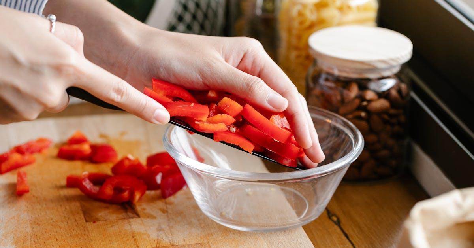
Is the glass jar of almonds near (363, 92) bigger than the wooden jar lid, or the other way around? glass jar of almonds
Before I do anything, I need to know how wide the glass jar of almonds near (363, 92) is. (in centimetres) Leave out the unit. 9.4
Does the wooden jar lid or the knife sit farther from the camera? wooden jar lid
